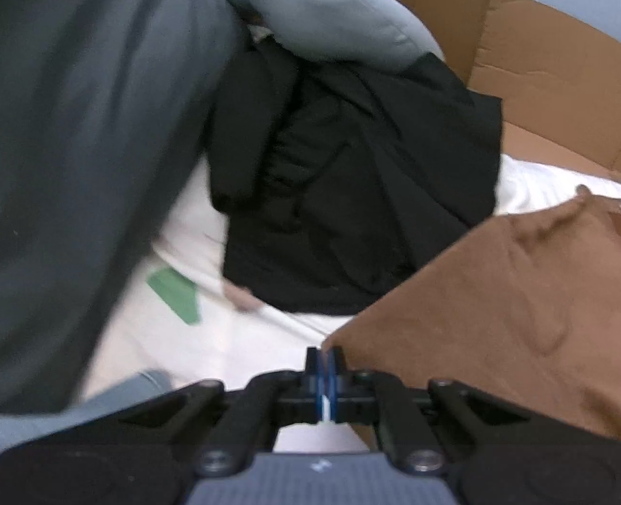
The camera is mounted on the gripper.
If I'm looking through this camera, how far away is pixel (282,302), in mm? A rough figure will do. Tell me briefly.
Close to 259 mm.
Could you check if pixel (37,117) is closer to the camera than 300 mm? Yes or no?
yes
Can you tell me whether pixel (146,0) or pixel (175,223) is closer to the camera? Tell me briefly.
It's pixel (146,0).
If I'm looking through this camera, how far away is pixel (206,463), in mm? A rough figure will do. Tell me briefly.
Looks like 55 mm.
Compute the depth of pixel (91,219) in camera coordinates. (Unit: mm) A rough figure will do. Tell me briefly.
That's 215 mm.
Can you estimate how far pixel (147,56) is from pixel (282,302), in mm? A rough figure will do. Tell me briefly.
Straight line: 211 mm.
